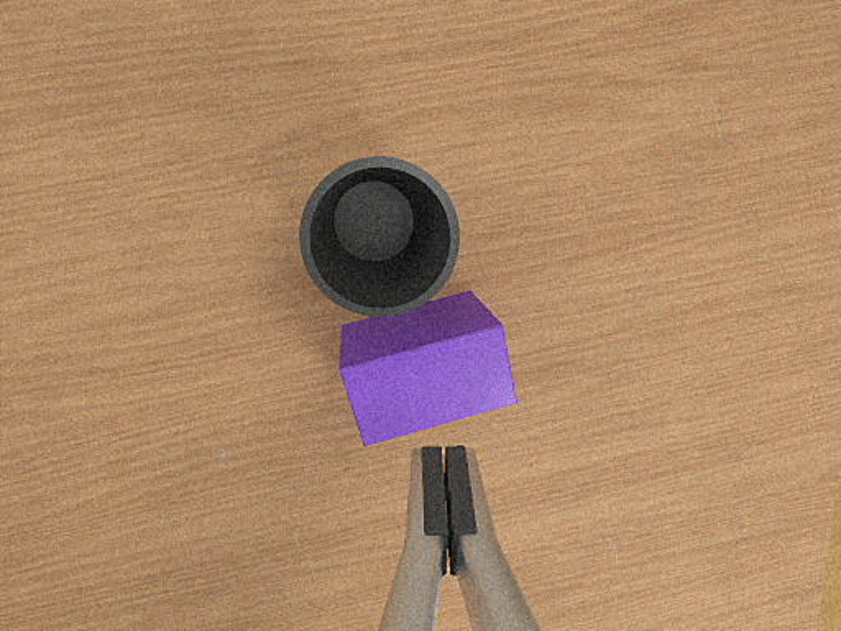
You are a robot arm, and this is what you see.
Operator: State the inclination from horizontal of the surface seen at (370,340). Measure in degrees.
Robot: 90
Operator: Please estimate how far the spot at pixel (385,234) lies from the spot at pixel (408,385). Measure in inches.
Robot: 3
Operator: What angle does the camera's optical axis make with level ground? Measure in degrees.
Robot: 71
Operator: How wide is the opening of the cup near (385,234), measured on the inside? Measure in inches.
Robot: 2
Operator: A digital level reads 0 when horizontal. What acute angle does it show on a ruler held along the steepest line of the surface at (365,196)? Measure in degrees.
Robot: 0
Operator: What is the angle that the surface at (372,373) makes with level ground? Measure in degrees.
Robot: 0
